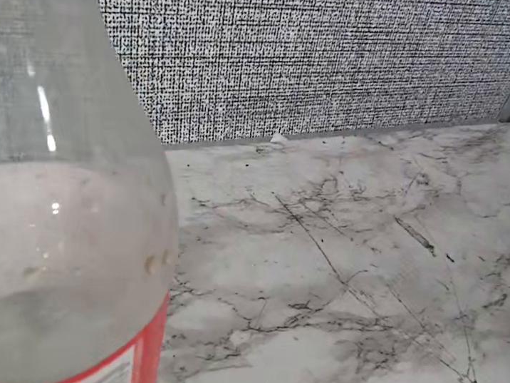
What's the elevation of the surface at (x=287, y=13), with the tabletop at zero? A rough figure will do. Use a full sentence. The surface at (x=287, y=13) is 4 inches above the tabletop.
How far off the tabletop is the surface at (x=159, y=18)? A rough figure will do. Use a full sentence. Relative to the tabletop, the height of the surface at (x=159, y=18) is 4 inches.
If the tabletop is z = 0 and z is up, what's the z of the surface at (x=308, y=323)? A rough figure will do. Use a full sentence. Relative to the tabletop, the height of the surface at (x=308, y=323) is 0 inches.
